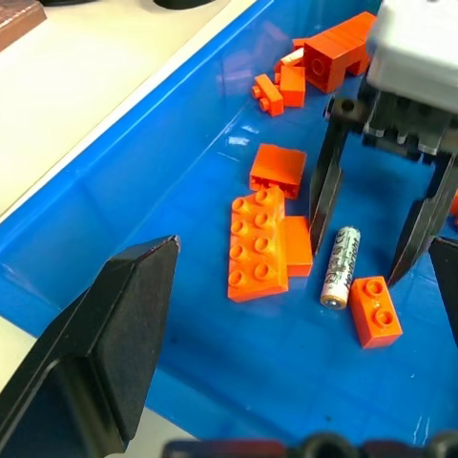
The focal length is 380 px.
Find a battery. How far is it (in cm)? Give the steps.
Location: (341, 269)
Opposite edges: (332, 307), (350, 226)
Size in the image = √((350 - 332)² + (307 - 226)²) = 83 px
Physical size ≈ 4.3 cm
Depth = focal length × physical size / size in the image = 380 × 4.3 / 83 = 19.7 cm
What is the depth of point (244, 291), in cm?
17.6
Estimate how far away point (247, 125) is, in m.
0.26
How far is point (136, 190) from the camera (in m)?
0.19
